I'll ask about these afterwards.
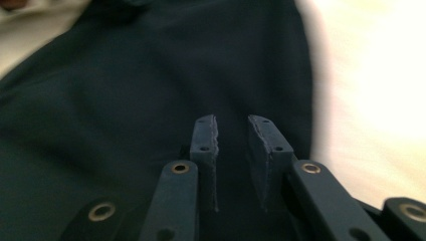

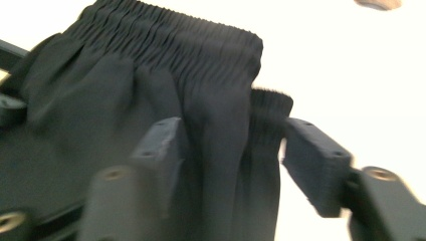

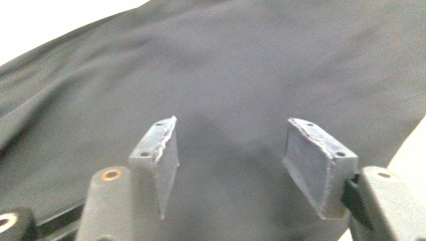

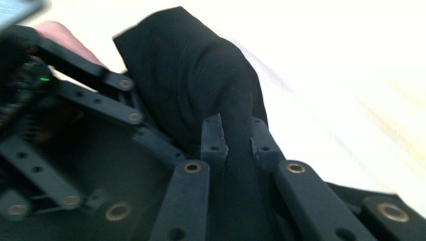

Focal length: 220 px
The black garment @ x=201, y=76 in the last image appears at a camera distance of 137 mm.
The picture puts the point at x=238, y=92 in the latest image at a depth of 117 mm.
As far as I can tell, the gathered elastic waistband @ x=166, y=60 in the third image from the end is 156 mm from the camera.
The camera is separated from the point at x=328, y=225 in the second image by 126 mm.
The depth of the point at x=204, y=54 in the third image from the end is 153 mm.
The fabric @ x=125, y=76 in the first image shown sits 201 mm from the camera.
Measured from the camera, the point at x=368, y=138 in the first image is 167 mm away.
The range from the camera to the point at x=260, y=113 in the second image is 136 mm.
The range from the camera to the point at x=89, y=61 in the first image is 209 mm.
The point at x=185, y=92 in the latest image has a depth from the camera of 146 mm.
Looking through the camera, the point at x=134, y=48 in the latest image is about 166 mm away.
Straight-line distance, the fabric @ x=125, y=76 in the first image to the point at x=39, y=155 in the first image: 92 mm.
